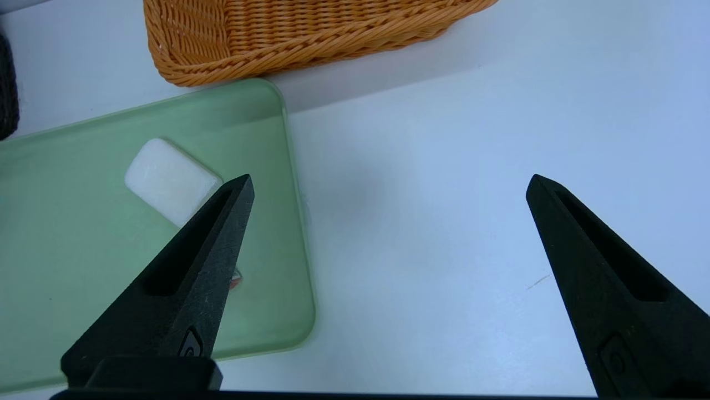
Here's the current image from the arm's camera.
From the lens, the surface at 191,126 is about 38.0 cm away.
From the lens, the surface at 654,103 is about 32.1 cm away.
From the lens, the surface at 136,140 is about 38.8 cm away.
From the lens, the surface at 684,184 is about 31.0 cm away.
From the lens, the surface at 257,150 is about 36.7 cm away.
From the lens, the surface at 189,291 is about 7.3 cm away.
